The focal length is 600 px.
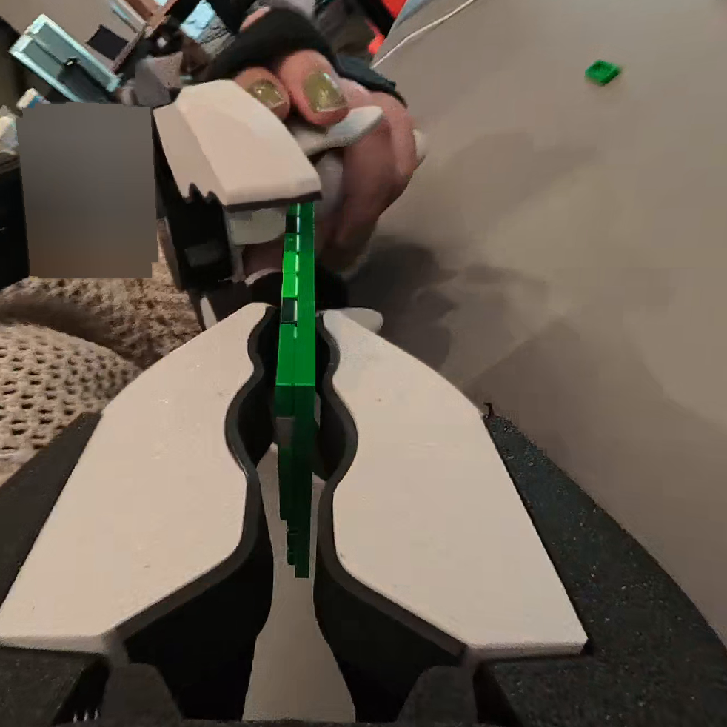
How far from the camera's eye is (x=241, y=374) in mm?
101

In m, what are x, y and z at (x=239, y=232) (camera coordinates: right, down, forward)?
(-0.048, -0.048, 0.214)

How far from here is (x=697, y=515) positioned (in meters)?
0.151

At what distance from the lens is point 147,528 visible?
0.072 metres

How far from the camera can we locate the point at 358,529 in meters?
0.076

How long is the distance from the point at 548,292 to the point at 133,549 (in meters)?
0.184

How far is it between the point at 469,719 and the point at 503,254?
0.210 meters

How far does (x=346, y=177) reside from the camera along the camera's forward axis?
211 mm

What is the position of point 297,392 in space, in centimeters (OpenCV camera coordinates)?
(-1.2, 0.5, 9.9)

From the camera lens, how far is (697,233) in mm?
196

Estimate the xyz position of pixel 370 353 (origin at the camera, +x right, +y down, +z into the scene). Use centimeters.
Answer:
(0.0, -0.2, 11.0)

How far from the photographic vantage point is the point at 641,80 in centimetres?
25.4

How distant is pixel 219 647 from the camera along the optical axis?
0.231 ft

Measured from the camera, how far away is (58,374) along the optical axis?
0.938 ft
